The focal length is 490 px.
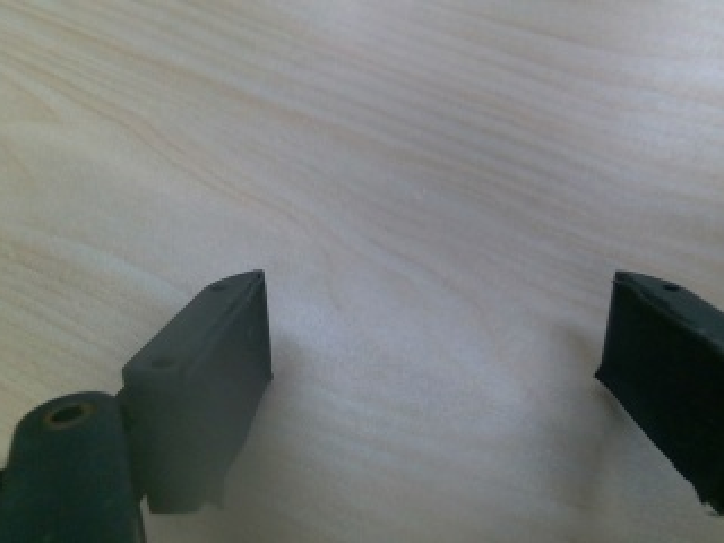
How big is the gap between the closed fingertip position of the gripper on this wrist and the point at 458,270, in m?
0.01

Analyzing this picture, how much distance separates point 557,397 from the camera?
10.3 cm

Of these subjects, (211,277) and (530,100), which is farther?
(530,100)

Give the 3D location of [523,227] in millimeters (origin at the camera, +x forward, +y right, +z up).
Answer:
(122, 41, 11)

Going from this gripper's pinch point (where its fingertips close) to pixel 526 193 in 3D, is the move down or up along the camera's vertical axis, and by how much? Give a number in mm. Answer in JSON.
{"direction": "up", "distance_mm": 27}

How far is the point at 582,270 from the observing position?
116 mm

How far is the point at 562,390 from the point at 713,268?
0.05m

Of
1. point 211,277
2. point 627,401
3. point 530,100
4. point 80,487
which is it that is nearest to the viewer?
point 80,487

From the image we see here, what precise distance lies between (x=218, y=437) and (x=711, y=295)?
113 millimetres

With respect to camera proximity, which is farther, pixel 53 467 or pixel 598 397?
pixel 598 397

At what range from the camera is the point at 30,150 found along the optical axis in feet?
0.46

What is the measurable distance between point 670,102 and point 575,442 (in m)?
0.10

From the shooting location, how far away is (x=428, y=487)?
0.10 m

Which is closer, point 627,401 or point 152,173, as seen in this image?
point 627,401

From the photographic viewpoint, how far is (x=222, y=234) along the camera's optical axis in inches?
4.94

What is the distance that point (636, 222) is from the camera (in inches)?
4.77

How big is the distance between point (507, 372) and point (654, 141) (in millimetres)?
82

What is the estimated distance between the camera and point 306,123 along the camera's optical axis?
0.14 m

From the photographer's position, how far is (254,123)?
142mm

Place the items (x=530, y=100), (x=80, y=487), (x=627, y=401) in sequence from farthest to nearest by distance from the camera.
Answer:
(x=530, y=100) → (x=627, y=401) → (x=80, y=487)

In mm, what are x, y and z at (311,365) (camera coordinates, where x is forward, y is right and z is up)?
(109, -11, -21)

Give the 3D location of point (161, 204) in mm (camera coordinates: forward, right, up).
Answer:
(130, -51, 17)

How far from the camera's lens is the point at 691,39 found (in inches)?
5.91

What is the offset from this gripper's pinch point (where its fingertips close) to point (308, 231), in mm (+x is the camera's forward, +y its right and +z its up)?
(13, -30, 16)

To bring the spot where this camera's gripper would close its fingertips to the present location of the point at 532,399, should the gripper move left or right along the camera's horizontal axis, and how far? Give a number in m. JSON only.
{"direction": "right", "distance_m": 0.020}

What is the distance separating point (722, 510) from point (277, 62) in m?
0.15

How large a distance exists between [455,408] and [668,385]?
43 millimetres
